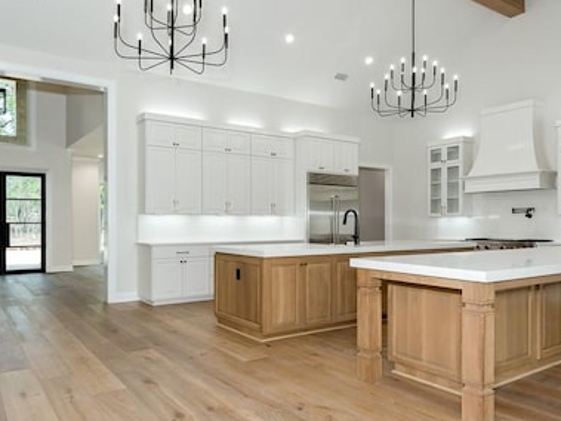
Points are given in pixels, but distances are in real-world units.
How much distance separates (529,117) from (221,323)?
550cm

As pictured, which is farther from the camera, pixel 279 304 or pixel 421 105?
pixel 421 105

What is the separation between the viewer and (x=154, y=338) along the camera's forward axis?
14.1 feet

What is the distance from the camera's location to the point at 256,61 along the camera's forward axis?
23.1 ft

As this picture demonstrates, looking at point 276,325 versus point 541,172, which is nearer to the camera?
point 276,325

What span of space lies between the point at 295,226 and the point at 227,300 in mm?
3353

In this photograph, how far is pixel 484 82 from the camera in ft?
27.0

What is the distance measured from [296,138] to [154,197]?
2.72 metres

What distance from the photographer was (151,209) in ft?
20.3

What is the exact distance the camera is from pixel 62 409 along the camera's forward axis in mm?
2633

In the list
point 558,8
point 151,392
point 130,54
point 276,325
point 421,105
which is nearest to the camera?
point 151,392

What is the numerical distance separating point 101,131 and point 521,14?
7.34 metres

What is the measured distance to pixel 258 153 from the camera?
7.34m

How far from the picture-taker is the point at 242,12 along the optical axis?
6118mm

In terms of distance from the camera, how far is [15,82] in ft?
31.3

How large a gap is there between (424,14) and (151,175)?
4.76 m

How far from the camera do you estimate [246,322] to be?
4.46 m

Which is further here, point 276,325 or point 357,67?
point 357,67

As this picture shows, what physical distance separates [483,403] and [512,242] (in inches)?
203

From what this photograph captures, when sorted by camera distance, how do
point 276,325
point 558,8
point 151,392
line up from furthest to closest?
point 558,8, point 276,325, point 151,392

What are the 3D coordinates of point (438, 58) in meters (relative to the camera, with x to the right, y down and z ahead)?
(2.69, -2.60, 8.41)

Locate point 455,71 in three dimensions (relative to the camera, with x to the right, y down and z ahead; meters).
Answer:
(3.02, -2.41, 8.57)

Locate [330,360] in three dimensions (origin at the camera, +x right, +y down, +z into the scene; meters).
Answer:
(0.39, 1.21, 3.77)
